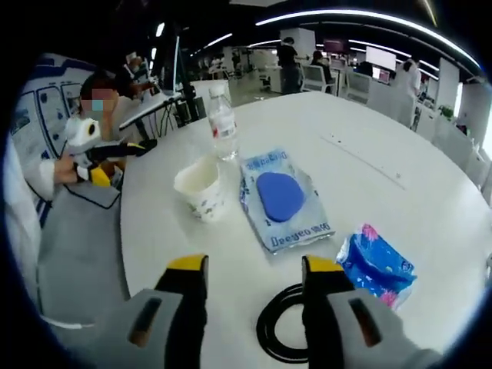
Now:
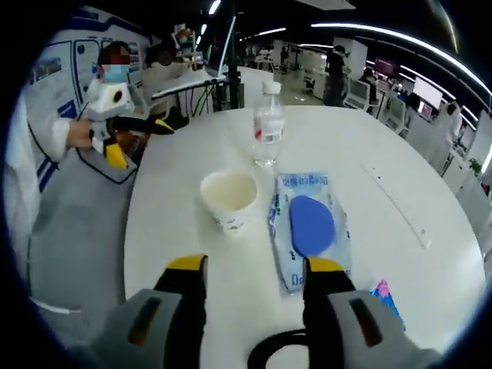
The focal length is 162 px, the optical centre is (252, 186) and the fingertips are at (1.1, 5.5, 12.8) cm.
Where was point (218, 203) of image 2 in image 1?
[190, 190]
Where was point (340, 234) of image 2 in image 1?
[308, 194]
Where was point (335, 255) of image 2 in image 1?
[308, 214]
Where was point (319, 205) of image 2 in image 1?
[283, 176]
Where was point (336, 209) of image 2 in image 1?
[299, 176]
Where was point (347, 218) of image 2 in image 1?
[311, 180]
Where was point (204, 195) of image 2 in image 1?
[177, 187]
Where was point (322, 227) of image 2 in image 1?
[290, 193]
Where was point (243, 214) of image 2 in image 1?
[214, 197]
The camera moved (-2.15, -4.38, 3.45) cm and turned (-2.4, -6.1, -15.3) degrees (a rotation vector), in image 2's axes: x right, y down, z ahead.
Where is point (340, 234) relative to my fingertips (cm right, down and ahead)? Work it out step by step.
Match in image 1: (308, 194)
Lens distortion: too large to triangulate
Depth ~ 22.1 cm
Right of the camera ~ 13.8 cm
Down from the camera ~ 7.5 cm
Offset = (right, down, depth) - fingertips = (13.8, 7.5, 22.1) - (1.1, 5.5, 12.8) = (12.7, 2.0, 9.3) cm
If I closed now, would that point be between the fingertips? no
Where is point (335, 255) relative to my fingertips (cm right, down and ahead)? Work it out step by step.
Match in image 1: (308, 214)
Lens distortion: too large to triangulate
Depth ~ 20.0 cm
Right of the camera ~ 12.2 cm
Down from the camera ~ 10.2 cm
Offset = (right, down, depth) - fingertips = (12.2, 10.2, 20.0) - (1.1, 5.5, 12.8) = (11.1, 4.7, 7.2) cm
If I closed now, would that point be between the fingertips? no
